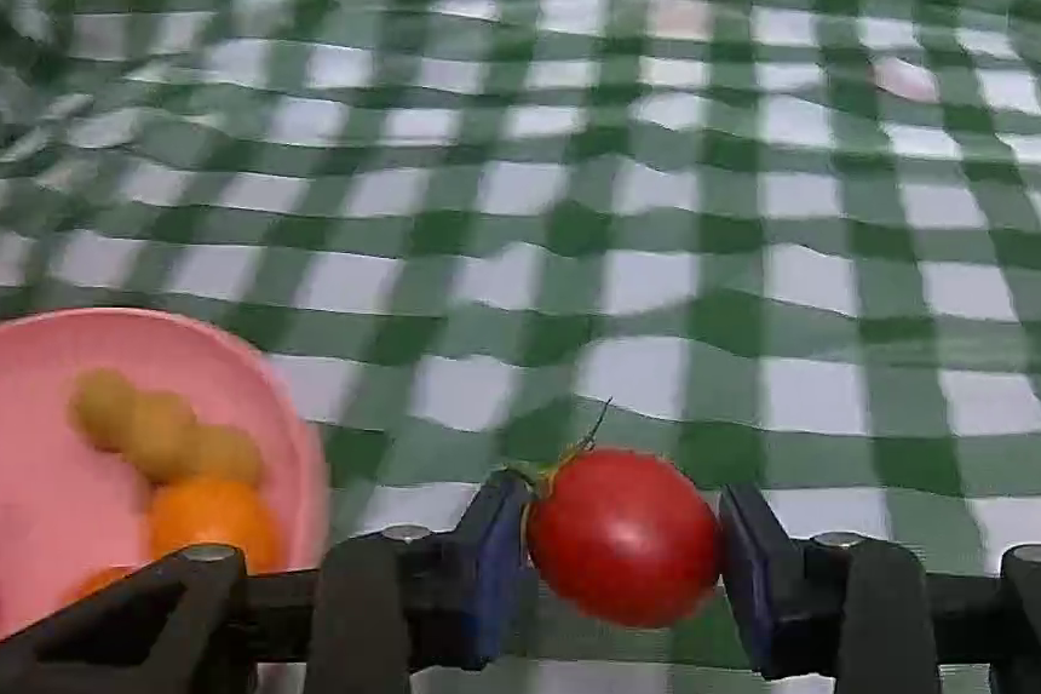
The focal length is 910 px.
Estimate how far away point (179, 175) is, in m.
0.402
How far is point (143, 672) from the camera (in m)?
0.064
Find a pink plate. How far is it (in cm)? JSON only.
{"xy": [46, 510], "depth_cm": 24.1}
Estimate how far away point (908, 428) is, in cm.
27.6
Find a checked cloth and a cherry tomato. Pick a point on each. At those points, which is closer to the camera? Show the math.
Checked cloth: at (954, 1), depth ≈ 50.2 cm
Cherry tomato: at (619, 532), depth ≈ 13.0 cm
Depths: 13.0 < 50.2
Answer: cherry tomato
